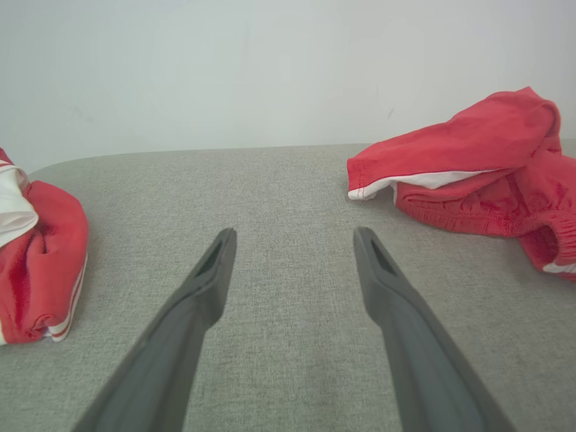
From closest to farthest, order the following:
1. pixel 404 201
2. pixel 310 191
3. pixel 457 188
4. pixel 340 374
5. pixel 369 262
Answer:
1. pixel 369 262
2. pixel 340 374
3. pixel 457 188
4. pixel 404 201
5. pixel 310 191

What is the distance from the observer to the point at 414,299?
0.075 meters

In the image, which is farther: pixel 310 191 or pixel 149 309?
pixel 310 191

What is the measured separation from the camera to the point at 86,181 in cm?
35.4

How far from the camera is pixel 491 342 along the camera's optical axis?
0.547 feet

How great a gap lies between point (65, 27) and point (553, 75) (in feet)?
3.040

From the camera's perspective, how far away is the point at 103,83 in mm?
548

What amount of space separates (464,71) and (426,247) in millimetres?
509

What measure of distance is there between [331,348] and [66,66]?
0.663 meters

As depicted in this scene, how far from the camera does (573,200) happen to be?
0.189 meters

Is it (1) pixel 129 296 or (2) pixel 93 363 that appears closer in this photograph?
(2) pixel 93 363

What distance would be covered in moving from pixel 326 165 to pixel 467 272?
202 millimetres

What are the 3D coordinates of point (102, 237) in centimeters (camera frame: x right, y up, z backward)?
(-16.0, -1.9, -25.1)

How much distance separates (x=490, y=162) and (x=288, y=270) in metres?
0.164

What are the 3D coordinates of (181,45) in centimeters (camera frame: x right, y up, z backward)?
(-18.8, 30.3, -52.4)

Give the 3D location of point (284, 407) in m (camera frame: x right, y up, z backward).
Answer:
(-0.002, -0.100, -0.146)

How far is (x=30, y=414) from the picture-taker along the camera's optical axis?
14.4cm

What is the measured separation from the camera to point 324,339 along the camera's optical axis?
0.563 ft

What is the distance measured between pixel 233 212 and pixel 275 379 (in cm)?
15.7

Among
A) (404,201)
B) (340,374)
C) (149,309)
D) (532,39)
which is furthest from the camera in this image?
(532,39)

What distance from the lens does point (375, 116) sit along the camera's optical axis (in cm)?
59.9

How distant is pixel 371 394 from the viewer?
0.149 m

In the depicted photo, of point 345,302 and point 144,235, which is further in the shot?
point 144,235
